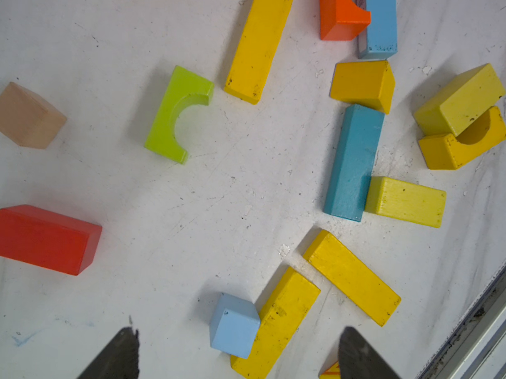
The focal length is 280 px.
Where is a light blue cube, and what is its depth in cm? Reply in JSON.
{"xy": [234, 324], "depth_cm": 21.0}
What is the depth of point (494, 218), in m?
0.273
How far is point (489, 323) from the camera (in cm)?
27.7
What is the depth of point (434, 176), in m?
0.263
